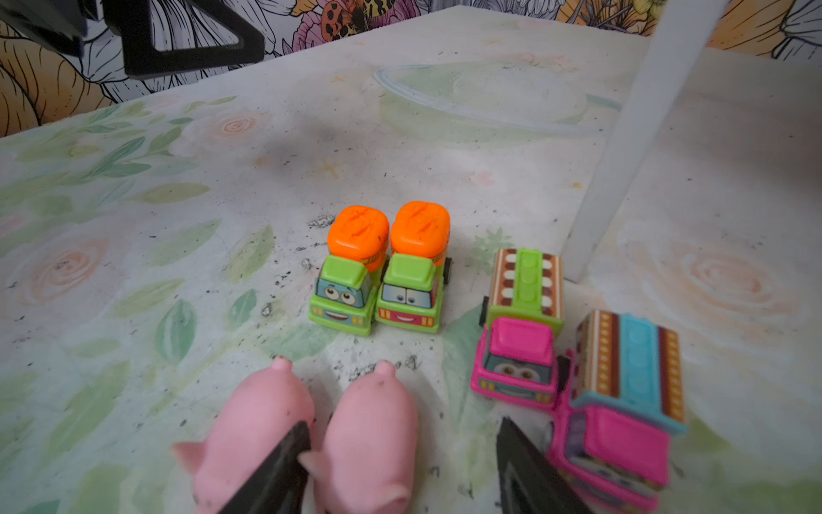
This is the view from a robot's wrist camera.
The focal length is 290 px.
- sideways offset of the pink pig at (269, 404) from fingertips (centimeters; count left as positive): +4
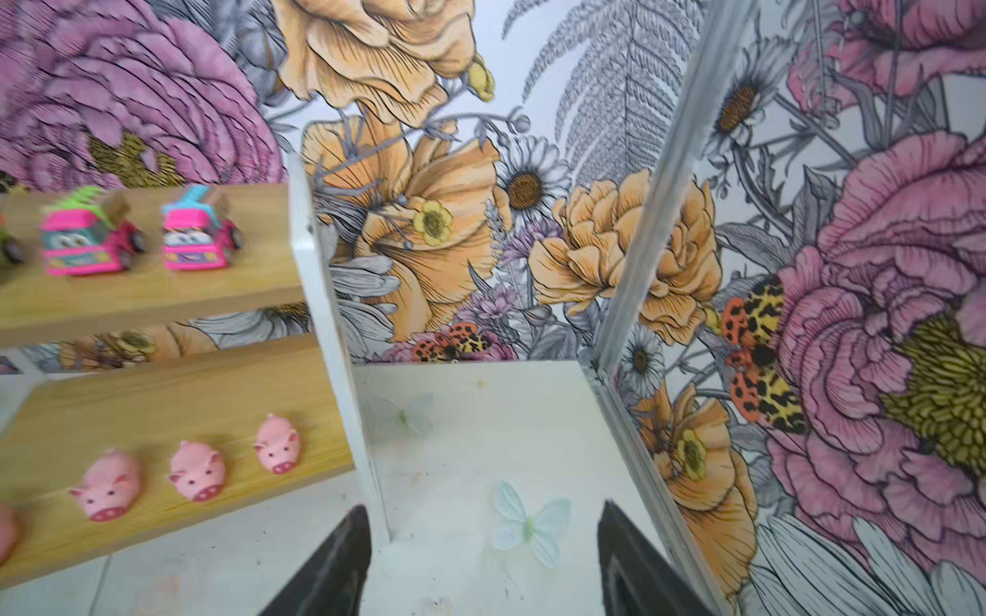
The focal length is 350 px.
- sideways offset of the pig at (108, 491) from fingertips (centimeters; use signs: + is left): +28
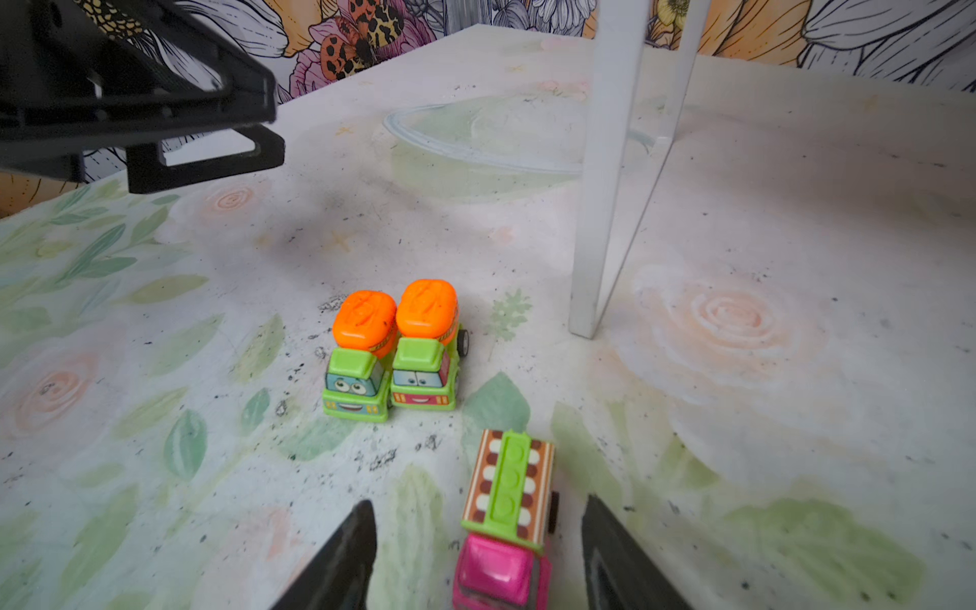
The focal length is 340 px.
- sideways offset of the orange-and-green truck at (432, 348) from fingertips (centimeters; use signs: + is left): +2
